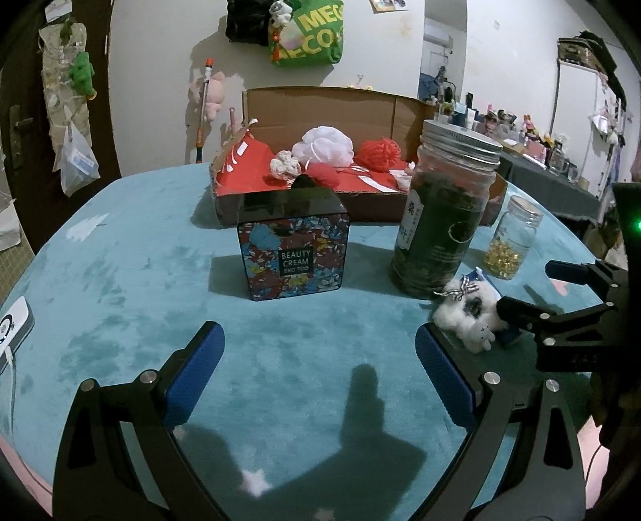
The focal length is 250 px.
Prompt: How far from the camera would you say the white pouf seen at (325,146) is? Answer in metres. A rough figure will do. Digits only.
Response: 0.35

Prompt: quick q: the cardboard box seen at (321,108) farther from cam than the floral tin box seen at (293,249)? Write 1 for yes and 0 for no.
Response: 1

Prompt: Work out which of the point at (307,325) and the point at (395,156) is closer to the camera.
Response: point at (307,325)

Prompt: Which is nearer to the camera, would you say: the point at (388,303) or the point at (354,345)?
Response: point at (354,345)

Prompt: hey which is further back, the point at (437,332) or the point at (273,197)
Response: point at (273,197)

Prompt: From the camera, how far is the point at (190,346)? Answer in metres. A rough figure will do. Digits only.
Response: 0.08

